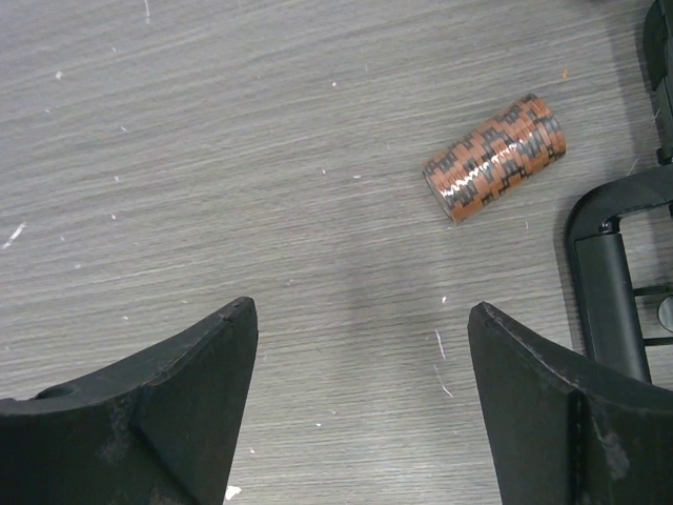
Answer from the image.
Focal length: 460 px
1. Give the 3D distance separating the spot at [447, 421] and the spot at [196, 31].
Approximately 30.7 cm
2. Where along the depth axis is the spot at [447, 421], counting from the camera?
Approximately 24.7 cm
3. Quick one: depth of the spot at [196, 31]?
Approximately 32.8 cm
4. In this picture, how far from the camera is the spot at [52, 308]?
Approximately 32.8 cm
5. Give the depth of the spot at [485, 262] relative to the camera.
Approximately 25.3 cm
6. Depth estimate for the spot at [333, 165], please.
Approximately 28.6 cm
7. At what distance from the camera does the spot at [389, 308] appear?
Approximately 26.4 cm
